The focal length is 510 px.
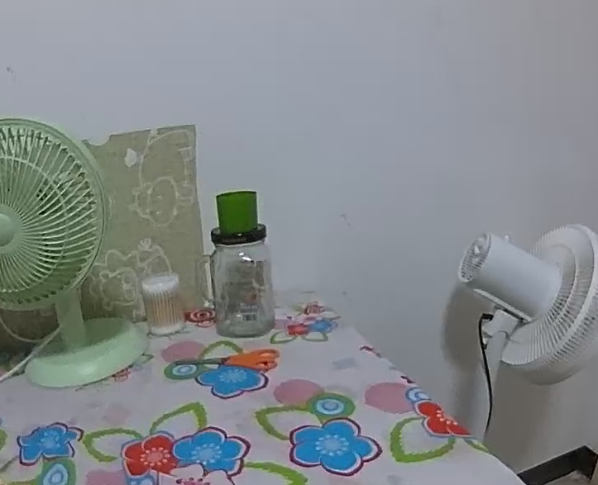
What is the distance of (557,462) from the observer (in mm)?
1224

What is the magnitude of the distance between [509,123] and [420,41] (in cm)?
23.9

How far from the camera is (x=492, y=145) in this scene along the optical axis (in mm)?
892

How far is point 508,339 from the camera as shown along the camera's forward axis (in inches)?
31.44

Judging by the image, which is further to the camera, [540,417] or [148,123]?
[540,417]

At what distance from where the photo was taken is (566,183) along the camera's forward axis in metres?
0.97

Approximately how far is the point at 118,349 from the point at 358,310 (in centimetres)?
43.0

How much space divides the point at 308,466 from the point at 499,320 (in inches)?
20.19

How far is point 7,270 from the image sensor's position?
482 mm

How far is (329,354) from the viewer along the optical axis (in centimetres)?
60.0

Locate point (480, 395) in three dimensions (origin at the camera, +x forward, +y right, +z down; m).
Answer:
(1.031, 0.399, 0.325)

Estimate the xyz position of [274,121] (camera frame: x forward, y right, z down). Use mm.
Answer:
(760, -39, -186)

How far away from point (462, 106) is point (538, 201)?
267mm

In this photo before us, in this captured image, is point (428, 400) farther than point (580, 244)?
No

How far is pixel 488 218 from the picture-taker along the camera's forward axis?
92.5 cm

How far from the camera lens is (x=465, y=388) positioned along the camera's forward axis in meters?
1.01

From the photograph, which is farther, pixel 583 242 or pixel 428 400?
pixel 583 242
